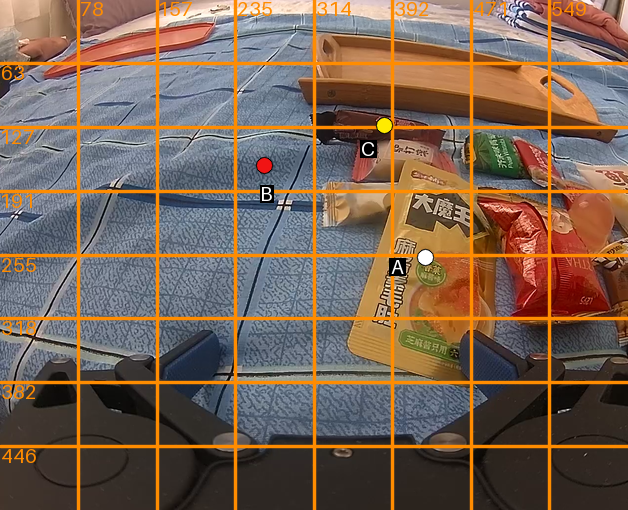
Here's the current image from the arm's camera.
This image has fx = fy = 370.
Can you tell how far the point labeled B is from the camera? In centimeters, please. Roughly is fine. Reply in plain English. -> Estimated at 23 centimetres.
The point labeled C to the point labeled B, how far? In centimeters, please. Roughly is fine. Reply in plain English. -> Close to 9 centimetres.
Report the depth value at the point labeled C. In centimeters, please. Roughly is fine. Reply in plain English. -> Its depth is about 25 centimetres.
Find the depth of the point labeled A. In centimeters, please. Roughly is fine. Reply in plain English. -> 18 centimetres, roughly.
